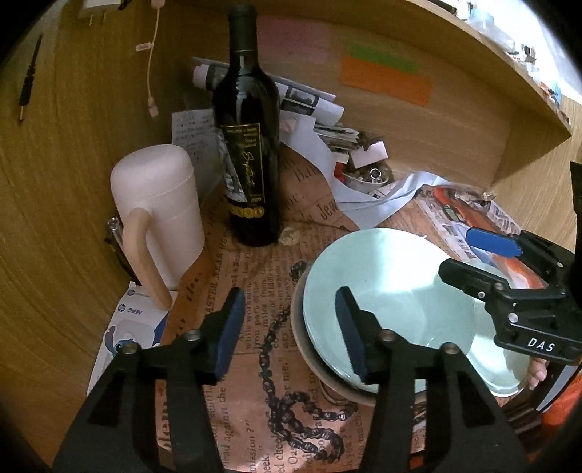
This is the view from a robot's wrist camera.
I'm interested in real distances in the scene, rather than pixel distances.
Prompt: What's the length of the vector from point (321, 198) to point (403, 353)? A rough figure will do.
Response: ~270 mm.

Prompt: please estimate depth for point (321, 198)
A rough figure will do.
Response: ~317 mm.

Prompt: what is the distance from camera to point (436, 85) minus the distance to point (386, 281)
A rough figure will do.
Response: ~123 mm.

Prompt: How far is point (181, 87) from where the picture was taken? A rough figure will do.
Response: ~232 mm.

Prompt: How far is it from point (386, 281) over to point (362, 376)? A rough figure will do.
Response: ~151 mm.

